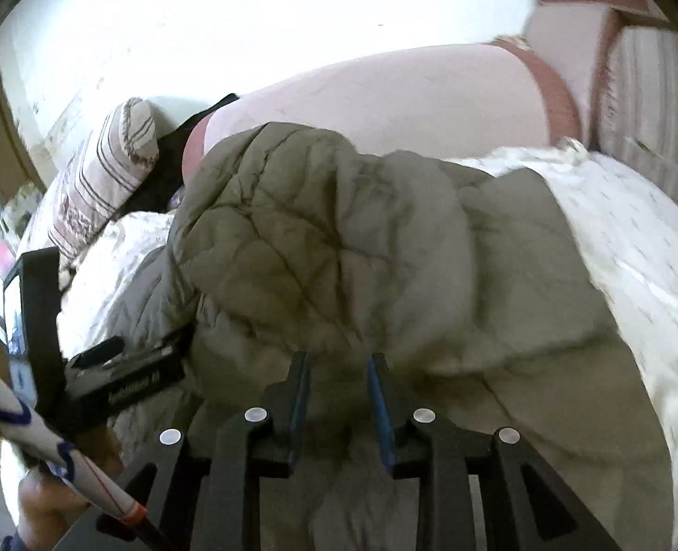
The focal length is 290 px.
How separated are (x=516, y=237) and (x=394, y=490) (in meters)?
0.19

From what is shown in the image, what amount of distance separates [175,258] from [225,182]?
66mm

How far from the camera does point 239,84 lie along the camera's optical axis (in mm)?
607

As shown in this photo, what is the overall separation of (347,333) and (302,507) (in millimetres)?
111

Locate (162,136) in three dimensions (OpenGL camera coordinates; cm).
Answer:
(-54.0, 43.4, -68.4)

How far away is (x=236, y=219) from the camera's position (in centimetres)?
18.0

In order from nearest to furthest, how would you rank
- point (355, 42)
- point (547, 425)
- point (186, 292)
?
point (547, 425) < point (186, 292) < point (355, 42)

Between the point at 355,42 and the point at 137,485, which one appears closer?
the point at 137,485

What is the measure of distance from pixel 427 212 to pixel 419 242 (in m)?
0.02

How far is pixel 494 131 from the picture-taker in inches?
15.51

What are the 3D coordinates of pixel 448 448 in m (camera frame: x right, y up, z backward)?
(0.029, -0.045, -0.061)

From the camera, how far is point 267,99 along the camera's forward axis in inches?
18.14

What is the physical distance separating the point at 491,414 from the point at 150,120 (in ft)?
2.84

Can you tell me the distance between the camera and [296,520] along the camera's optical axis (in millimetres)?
117

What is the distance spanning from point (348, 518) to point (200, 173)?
0.25 meters

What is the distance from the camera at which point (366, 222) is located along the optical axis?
188 mm

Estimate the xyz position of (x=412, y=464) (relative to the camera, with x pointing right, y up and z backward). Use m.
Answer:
(0.020, -0.051, -0.063)

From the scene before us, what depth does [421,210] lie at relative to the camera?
7.31 inches

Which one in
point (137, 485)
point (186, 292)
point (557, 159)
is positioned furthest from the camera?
point (557, 159)

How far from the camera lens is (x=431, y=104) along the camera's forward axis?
395mm

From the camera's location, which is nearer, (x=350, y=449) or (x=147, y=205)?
(x=350, y=449)

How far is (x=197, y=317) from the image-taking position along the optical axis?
17.6cm

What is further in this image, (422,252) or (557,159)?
(557,159)
